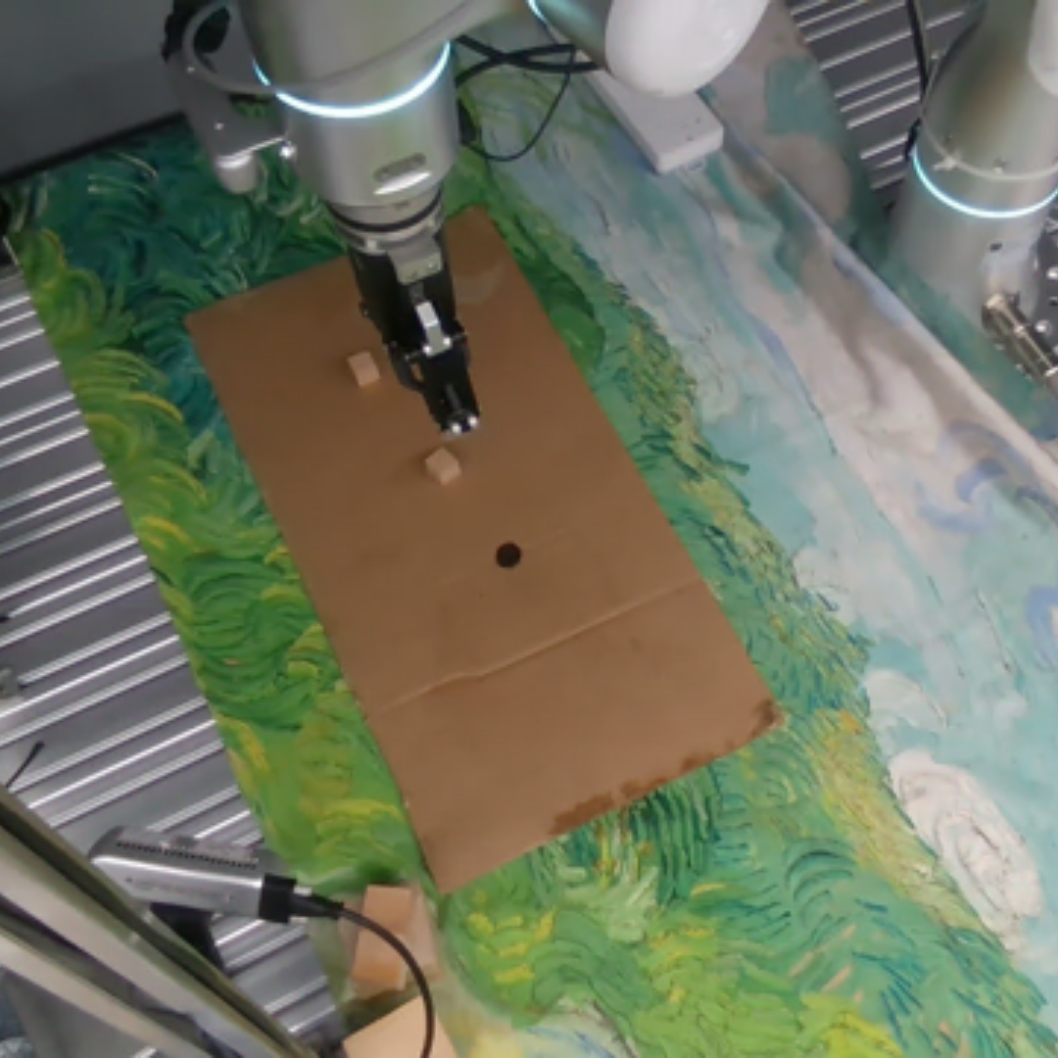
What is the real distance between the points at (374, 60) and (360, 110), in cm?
3.2
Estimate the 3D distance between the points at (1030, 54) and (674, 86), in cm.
39.8
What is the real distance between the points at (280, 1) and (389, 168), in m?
0.117
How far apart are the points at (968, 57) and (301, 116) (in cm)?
52.3
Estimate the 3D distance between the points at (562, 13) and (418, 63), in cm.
8.2
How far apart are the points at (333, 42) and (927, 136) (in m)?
0.575
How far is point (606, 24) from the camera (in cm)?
62.3
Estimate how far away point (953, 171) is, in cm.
106.3
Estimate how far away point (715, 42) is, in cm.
64.7
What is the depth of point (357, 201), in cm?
74.0
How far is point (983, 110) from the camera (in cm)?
100.1
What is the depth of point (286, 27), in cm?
63.4
